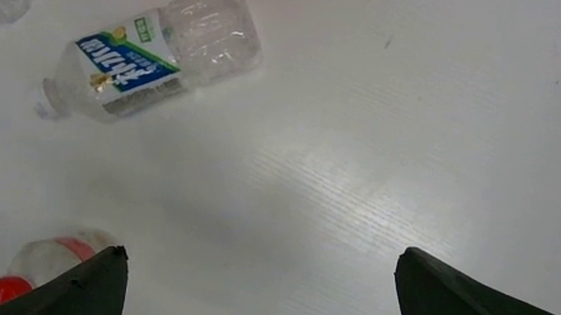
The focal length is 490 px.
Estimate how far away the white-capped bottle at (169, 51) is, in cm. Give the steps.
Real size ≈ 19.1 cm
Endpoints: (33, 102), (251, 21)
Size in the image = √((251 − 33)² + (102 − 21)²) = 233 px
Distance = focal length × real size ÷ size in the image = 490 × 19.1 ÷ 233 = 40.2 cm
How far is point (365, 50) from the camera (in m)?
0.441
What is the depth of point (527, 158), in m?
0.438
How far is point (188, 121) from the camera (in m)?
0.445
